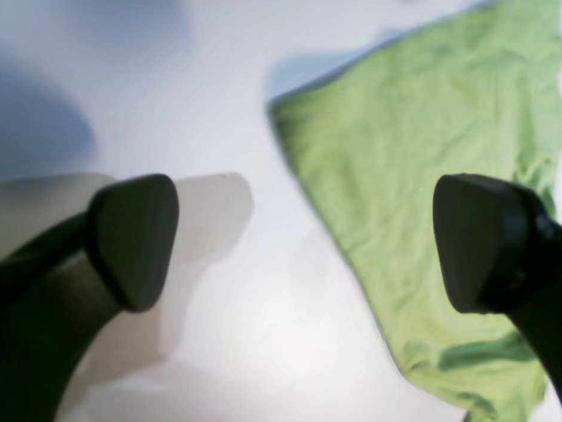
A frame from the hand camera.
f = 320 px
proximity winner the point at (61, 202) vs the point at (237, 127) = the point at (61, 202)
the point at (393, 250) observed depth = 220 mm
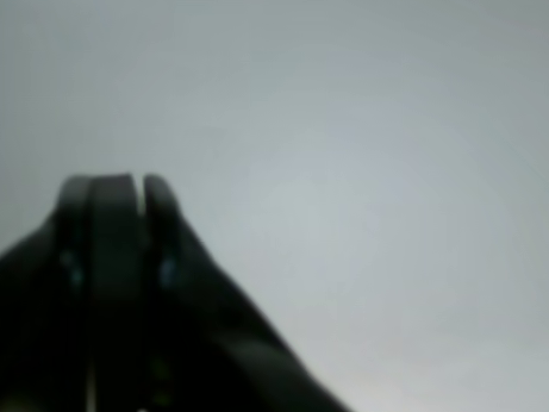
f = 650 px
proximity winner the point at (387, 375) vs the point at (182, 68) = the point at (182, 68)
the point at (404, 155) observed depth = 250 mm
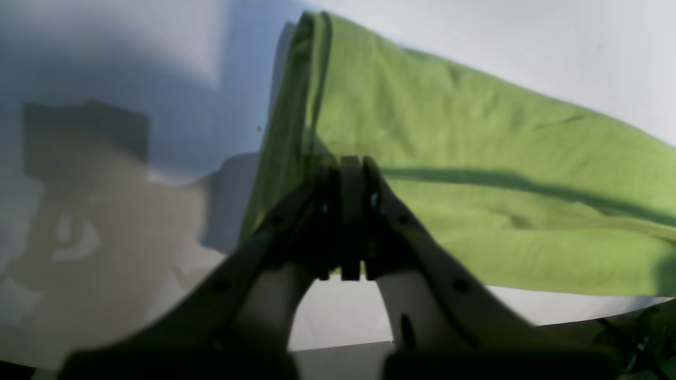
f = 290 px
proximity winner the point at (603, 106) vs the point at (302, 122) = the point at (302, 122)
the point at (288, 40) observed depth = 136 mm
